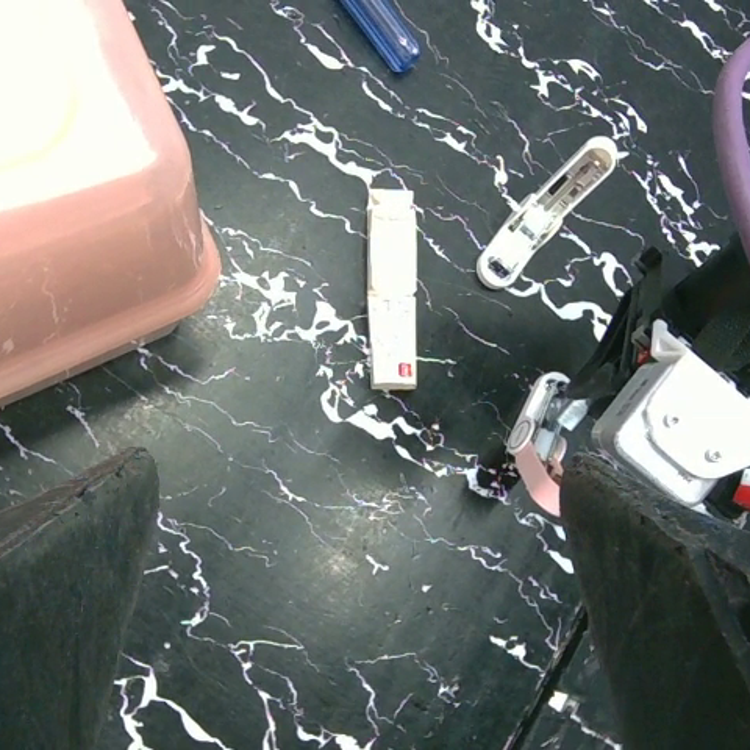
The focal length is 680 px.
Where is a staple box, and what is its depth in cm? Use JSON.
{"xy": [392, 288], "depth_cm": 41.2}
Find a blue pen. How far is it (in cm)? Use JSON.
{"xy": [380, 32], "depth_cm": 43.9}
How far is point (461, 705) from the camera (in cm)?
40.6
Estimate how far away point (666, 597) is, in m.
0.098
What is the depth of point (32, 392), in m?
0.343
